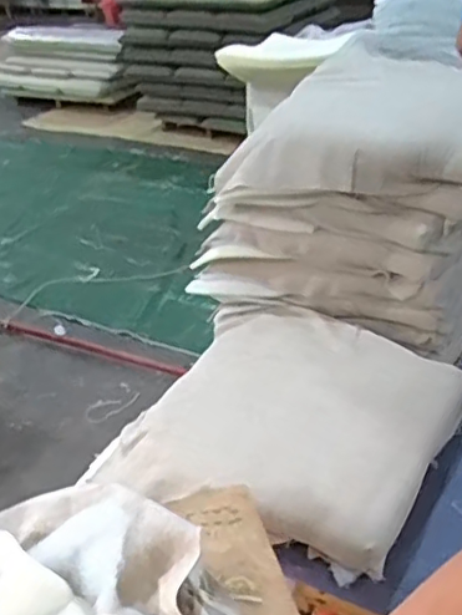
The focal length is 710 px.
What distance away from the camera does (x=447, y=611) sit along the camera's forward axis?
0.385 meters

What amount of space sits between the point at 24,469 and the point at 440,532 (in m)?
1.696

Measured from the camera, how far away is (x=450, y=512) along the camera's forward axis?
1.203 meters

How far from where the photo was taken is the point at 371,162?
1301 mm

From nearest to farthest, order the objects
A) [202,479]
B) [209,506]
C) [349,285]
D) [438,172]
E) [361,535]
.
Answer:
1. [209,506]
2. [361,535]
3. [202,479]
4. [438,172]
5. [349,285]

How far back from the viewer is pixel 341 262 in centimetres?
143.4

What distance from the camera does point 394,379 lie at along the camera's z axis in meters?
1.248

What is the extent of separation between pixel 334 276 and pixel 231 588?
0.808 metres

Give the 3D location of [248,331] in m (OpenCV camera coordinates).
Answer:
(0.037, 0.050, 1.472)

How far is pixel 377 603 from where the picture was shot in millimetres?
1094

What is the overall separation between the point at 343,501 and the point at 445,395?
0.295 m

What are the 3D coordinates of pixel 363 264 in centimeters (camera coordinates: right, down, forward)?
(26.6, -8.7, 141.6)

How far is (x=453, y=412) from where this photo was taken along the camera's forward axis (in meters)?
1.229

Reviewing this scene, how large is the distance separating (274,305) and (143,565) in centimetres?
94.7

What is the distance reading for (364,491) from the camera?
3.598 feet

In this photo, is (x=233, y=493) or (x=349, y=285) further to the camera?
(x=349, y=285)

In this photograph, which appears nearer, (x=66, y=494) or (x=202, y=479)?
(x=66, y=494)

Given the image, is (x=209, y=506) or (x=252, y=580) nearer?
(x=252, y=580)

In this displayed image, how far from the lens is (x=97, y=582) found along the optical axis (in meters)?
0.652

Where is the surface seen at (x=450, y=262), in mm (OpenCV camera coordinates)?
(425, -88, 1358)

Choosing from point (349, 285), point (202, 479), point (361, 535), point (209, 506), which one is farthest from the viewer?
point (349, 285)

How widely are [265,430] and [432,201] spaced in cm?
52.8

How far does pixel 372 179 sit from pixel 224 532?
0.746 m
